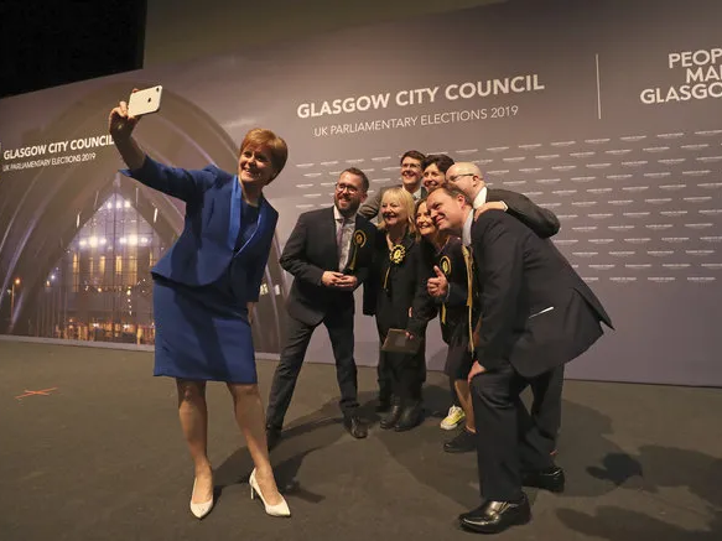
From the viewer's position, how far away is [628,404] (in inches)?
112

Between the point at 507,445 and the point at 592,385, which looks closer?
the point at 507,445

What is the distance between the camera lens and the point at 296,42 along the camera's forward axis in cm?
442

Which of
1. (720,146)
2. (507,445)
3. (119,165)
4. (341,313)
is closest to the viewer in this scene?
(507,445)

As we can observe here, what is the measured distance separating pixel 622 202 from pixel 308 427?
108 inches

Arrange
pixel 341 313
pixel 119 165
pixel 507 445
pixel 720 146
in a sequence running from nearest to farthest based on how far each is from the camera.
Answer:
1. pixel 507 445
2. pixel 341 313
3. pixel 720 146
4. pixel 119 165

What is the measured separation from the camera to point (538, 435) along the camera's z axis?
1732 mm

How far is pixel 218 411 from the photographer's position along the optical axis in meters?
2.73

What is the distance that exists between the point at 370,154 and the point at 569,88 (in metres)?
1.66

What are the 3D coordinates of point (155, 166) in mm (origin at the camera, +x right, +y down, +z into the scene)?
(-573, -290, 1312)

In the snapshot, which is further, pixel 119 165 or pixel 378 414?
pixel 119 165

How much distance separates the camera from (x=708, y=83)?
3.27m

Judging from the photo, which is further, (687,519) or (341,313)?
(341,313)

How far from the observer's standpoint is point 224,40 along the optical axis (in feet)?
16.8

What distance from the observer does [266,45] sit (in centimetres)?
451

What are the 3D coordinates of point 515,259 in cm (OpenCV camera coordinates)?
(47, -3, 140)

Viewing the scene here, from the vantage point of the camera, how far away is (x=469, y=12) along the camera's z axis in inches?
153

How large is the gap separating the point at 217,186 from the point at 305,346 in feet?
3.33

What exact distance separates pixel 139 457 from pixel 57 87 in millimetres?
5176

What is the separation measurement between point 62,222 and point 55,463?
168 inches

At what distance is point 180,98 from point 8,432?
143 inches

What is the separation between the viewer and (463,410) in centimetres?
231

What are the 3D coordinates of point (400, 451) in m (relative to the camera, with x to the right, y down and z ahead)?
(0.18, 0.82, 2.10)
